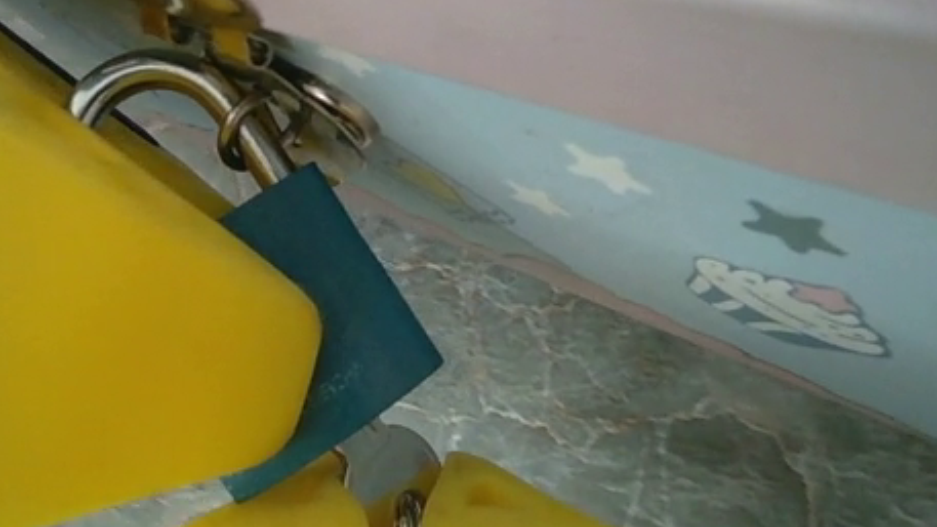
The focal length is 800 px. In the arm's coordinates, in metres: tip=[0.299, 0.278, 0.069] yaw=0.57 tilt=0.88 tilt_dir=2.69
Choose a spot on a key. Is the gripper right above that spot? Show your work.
Key: pixel (392, 468)
Spot straight below the gripper: (413, 499)
Error right in the image ≈ 0.003 m
Error up in the image ≈ 0.004 m
Image right, in the arm's axes = (cos(yaw), sin(yaw)) = (cos(0.57), sin(0.57)) = (0.842, 0.540)
Image up, in the arm's axes = (-sin(yaw), cos(yaw)) = (-0.540, 0.842)
Move = error right * image right + error up * image up = 0.003 * (0.842, 0.540) + 0.004 * (-0.540, 0.842) = (0.000, 0.005) m
Goal = tip + move = (0.299, 0.278) + (0.000, 0.005) = (0.299, 0.283) m
Distance to move = sqrt(0.000^2 + 0.005^2) = 0.005 m
Lined up (within 0.02 m)? 0.005 < 0.02, so yes
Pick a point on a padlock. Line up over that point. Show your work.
Padlock: pixel (349, 310)
Spot straight below the gripper: (413, 499)
Error right in the image ≈ 0.007 m (as if seen from straight overhead; perspective puts the point's pixel left of the landing spot)
Error up in the image ≈ 0.019 m
Image right, in the arm's axes = (cos(yaw), sin(yaw)) = (cos(0.57), sin(0.57)) = (0.842, 0.540)
Image up, in the arm's axes = (-sin(yaw), cos(yaw)) = (-0.540, 0.842)
Move = error right * image right + error up * image up = 0.007 * (0.842, 0.540) + 0.019 * (-0.540, 0.842) = (-0.004, 0.020) m
Goal = tip + move = (0.299, 0.278) + (-0.004, 0.020) = (0.295, 0.298) m
Distance to move = sqrt((-0.004)^2 + 0.020^2) = 0.02040 m
Lined up before the move (within 0.02 m)? 0.02040 >= 0.02, so no
